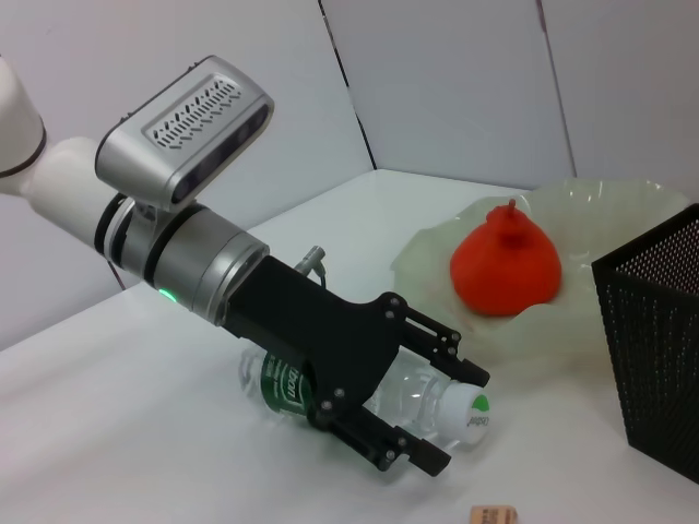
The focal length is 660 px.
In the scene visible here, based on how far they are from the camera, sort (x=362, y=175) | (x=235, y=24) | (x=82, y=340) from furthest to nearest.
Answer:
(x=362, y=175), (x=235, y=24), (x=82, y=340)

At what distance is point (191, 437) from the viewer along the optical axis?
1.653 ft

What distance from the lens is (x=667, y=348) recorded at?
29.2 cm

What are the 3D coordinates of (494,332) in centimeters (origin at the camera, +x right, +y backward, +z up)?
(10.0, -48.4, -5.0)

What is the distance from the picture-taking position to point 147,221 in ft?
1.129

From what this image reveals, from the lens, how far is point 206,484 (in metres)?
0.445

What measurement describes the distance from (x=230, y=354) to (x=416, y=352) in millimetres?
275

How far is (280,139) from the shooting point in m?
0.937

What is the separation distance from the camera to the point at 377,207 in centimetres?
84.8

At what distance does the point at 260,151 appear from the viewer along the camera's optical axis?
928 millimetres

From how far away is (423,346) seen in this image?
37.7cm

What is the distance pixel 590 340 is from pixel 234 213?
23.55 inches

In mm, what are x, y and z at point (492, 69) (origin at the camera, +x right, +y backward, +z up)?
(141, -692, 203)

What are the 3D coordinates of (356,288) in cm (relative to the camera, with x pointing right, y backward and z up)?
(0.0, -64.9, -2.4)

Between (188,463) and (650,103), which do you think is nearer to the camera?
(188,463)

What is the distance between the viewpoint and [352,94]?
96.9cm

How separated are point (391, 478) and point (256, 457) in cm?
10.8

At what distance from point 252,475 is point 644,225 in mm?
342

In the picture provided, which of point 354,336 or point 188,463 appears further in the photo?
point 188,463

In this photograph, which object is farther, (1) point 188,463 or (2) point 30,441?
(2) point 30,441

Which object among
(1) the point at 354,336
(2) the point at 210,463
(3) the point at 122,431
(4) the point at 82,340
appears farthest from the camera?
(4) the point at 82,340

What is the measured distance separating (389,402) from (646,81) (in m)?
0.346

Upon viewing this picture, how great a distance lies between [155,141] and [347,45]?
681 mm
